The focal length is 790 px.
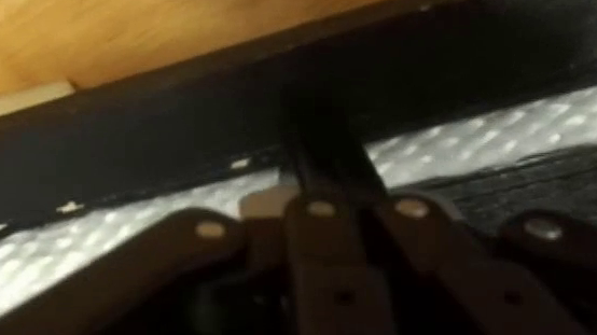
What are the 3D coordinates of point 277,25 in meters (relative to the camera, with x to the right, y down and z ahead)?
(-0.006, -0.041, 0.227)

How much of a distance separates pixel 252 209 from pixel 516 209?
64 mm

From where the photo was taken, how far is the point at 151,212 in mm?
187

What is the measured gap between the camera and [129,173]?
0.606ft

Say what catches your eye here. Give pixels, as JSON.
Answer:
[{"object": "rope", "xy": [565, 122]}]

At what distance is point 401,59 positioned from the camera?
0.171 m

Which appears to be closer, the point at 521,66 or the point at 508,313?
the point at 508,313

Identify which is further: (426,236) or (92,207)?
(92,207)

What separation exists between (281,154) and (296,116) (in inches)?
0.41

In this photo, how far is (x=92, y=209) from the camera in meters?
0.189

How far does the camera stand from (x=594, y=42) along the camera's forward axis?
0.169m

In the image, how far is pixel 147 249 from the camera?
11.4 centimetres

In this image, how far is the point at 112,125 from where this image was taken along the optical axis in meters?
0.179

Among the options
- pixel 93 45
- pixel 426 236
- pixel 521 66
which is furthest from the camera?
pixel 93 45

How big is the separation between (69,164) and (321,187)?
7.3 centimetres

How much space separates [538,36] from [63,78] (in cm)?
13.7

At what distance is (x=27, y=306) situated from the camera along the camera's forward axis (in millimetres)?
100

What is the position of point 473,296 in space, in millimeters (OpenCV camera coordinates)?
(21, 16, 104)
